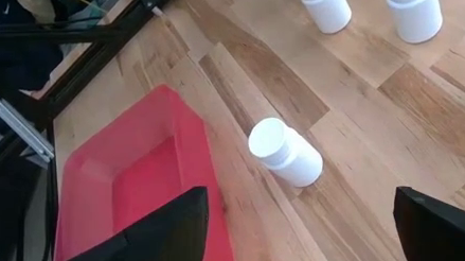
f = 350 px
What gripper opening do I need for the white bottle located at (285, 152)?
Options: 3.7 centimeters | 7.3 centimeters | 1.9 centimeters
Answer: 3.7 centimeters
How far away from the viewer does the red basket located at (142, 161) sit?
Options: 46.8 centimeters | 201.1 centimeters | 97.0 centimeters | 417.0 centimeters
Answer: 46.8 centimeters
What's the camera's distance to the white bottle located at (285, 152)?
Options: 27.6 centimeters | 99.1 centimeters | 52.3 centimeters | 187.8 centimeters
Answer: 27.6 centimeters
